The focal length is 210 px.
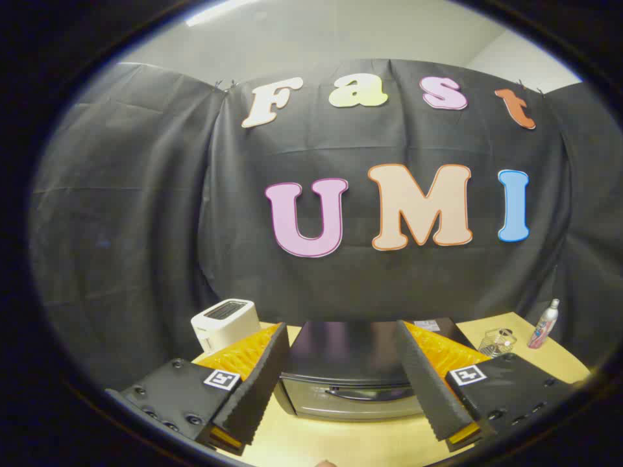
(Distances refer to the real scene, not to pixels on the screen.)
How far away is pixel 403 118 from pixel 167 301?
4.094ft

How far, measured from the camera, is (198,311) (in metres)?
0.837

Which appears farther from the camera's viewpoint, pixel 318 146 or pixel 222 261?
pixel 222 261

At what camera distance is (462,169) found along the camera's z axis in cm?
57.4

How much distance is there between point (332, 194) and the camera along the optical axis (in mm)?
708

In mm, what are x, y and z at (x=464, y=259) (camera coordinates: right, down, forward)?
(532, 102, 598)

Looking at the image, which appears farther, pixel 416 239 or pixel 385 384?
pixel 416 239

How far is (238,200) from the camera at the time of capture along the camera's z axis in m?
0.803

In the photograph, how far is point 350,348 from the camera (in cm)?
33.6

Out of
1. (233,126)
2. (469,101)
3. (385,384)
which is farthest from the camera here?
(233,126)

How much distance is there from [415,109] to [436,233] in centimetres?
54.7

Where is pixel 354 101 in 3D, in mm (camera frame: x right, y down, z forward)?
(138, -589, 660)

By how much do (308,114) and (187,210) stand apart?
67.8 cm

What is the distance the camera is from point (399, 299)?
67.0cm

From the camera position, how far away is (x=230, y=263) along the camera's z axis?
2.732 feet

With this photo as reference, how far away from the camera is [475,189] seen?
56.8 centimetres

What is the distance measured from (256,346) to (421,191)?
0.691 metres

